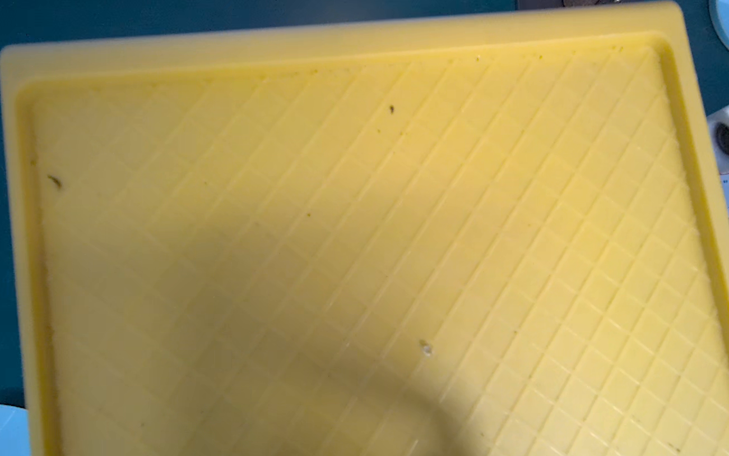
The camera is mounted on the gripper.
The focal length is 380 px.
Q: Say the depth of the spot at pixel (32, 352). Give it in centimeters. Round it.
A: Looks like 9 cm.
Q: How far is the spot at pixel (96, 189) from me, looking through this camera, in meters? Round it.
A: About 0.10 m from the camera.
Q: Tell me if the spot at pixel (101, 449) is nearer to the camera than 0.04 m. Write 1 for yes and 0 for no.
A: 0
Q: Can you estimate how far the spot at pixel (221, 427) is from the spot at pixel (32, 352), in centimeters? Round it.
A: I get 5 cm.
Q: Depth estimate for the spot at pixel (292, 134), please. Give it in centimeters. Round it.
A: The spot at pixel (292, 134) sits about 11 cm away.
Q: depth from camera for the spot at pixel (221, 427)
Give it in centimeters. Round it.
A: I'd estimate 9 cm.
